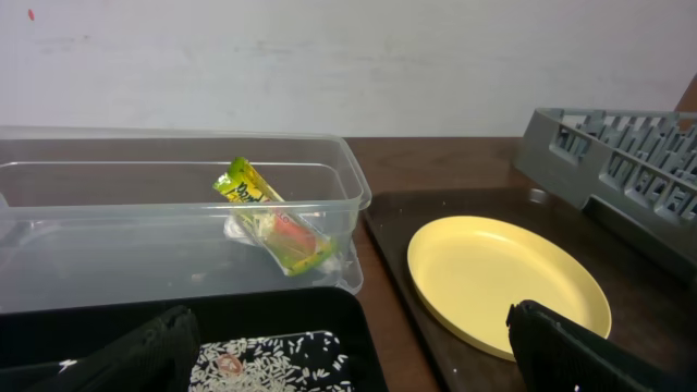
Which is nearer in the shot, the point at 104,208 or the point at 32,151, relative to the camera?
the point at 104,208

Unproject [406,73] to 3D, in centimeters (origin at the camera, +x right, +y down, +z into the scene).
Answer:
(9.5, -21.1, 60.5)

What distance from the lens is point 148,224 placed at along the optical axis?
9.35 inches

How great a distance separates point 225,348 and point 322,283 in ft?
0.308

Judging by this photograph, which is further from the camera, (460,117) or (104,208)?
(460,117)

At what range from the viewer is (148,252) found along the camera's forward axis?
0.257 m

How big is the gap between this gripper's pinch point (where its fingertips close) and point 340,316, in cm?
18.5

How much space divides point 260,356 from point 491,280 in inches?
9.02

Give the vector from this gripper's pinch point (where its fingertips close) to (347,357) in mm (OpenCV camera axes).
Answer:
(-2, 85, 165)

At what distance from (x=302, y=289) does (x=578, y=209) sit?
1.419ft

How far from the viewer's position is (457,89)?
650mm

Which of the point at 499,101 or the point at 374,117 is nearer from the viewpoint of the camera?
the point at 374,117

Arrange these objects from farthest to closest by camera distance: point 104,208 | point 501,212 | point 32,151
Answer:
point 501,212, point 32,151, point 104,208

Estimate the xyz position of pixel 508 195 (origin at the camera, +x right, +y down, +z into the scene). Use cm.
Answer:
(22.3, -0.2, 50.3)

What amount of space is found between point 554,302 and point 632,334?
0.216 feet

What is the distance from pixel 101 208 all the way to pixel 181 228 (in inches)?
1.90

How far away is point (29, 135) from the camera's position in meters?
0.306

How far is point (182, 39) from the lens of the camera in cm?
48.8

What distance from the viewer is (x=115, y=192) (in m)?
0.346

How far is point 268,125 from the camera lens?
585mm

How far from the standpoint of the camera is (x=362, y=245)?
38.0cm

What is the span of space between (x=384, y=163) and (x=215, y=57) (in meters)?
0.297

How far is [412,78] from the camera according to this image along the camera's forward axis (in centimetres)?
61.3

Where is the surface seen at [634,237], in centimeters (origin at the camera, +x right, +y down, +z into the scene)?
(34.6, 5.1, 42.8)

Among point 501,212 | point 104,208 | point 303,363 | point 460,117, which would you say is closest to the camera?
point 104,208

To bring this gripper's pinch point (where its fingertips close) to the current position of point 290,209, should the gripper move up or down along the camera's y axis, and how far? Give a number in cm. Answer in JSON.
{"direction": "up", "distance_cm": 2.4}

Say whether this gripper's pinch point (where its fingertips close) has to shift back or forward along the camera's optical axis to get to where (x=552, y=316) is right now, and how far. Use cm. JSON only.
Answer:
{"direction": "back", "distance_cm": 1.8}
